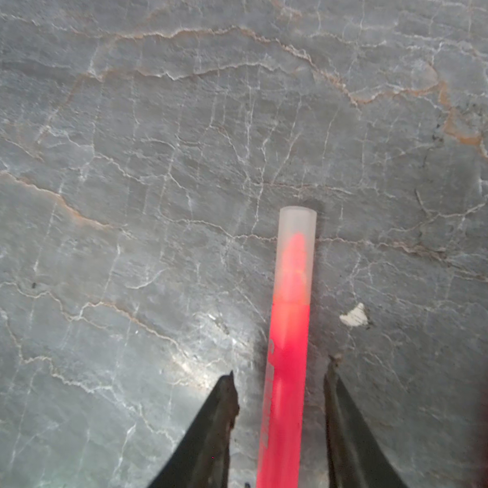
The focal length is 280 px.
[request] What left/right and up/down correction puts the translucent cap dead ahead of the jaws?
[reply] Right 9 mm; up 31 mm
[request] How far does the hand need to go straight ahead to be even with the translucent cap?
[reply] 34 mm
